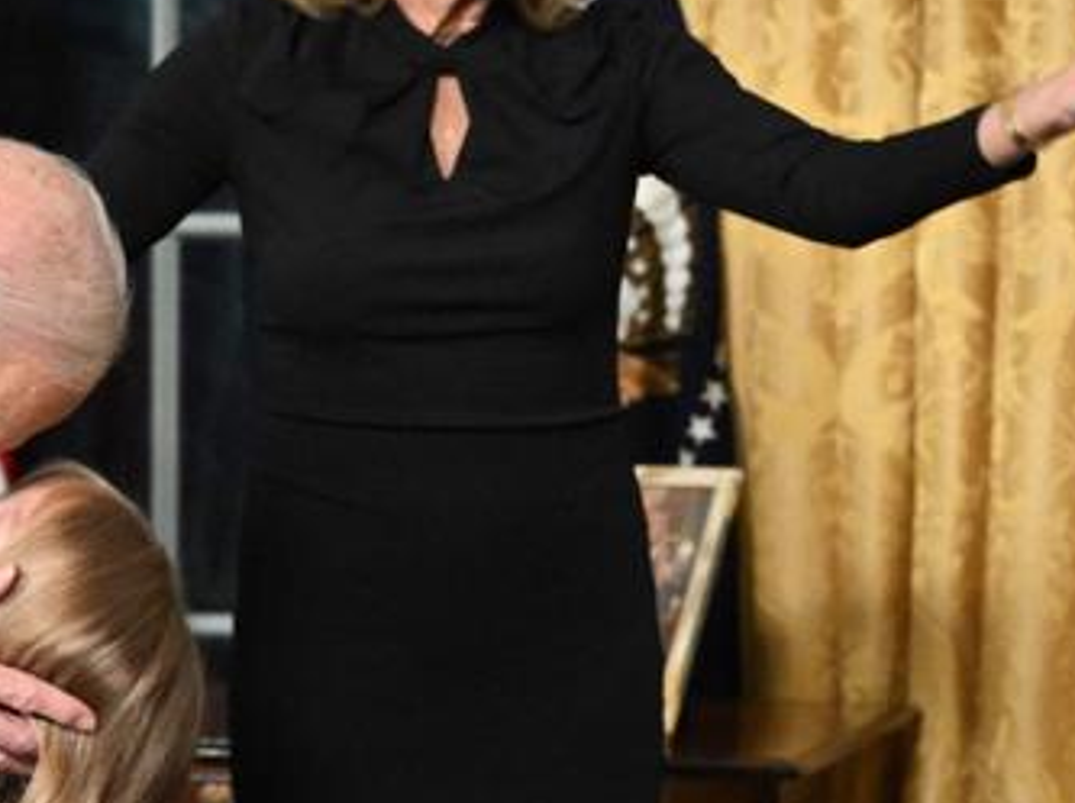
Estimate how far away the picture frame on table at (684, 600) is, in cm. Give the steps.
Endpoints: (672, 465), (672, 738)
Physical size ≈ 35.3 cm
Size in pixels = 738 − 465 = 273 px
Focal length ≈ 3110 px
Depth = focal length × physical size ÷ size in pixels = 3110 × 35.3 ÷ 273 = 402.1 cm
